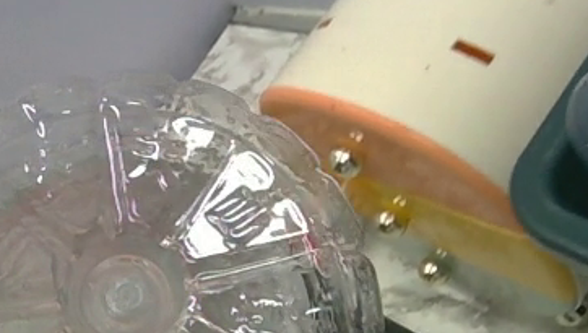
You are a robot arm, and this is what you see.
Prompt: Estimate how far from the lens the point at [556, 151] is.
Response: That's 224 mm.

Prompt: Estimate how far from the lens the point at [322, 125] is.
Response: That's 442 mm.

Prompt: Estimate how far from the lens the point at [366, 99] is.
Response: That's 404 mm.

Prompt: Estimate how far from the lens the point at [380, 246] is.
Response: That's 661 mm.

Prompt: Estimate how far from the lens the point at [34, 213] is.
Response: That's 89 mm.

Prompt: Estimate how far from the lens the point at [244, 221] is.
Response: That's 93 mm.

